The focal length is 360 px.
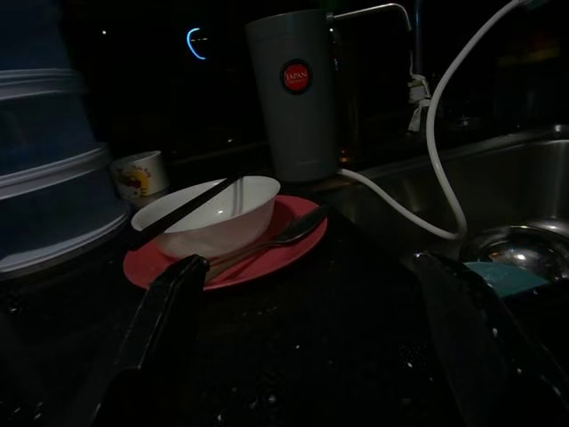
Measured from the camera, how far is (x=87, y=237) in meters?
0.458

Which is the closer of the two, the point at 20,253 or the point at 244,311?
the point at 244,311

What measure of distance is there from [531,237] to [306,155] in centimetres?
37.9

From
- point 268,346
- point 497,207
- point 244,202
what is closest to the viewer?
point 268,346

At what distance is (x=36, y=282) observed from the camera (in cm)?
39.0

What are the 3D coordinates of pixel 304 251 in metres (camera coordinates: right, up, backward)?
(0.013, -0.036, -0.317)

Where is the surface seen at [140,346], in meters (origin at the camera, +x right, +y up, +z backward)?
(-0.029, -0.026, -0.068)

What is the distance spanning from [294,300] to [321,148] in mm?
322

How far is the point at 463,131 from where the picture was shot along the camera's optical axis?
26.82 inches

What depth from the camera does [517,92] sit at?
68.3cm

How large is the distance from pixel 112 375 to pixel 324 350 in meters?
0.173

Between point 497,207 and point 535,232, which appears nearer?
point 535,232

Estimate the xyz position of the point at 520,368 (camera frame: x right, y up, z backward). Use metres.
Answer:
(0.040, -0.028, -0.061)

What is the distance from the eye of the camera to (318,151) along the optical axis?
21.54 inches

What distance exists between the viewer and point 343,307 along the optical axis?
0.254 meters

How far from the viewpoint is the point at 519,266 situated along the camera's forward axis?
54.2 centimetres

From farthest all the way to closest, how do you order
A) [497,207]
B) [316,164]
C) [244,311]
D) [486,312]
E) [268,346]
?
[497,207]
[316,164]
[244,311]
[268,346]
[486,312]

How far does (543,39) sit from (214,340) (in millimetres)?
764

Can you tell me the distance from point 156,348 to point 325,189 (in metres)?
0.531

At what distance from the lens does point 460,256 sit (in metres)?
0.591

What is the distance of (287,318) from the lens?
0.253m

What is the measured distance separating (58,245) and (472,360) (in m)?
0.500
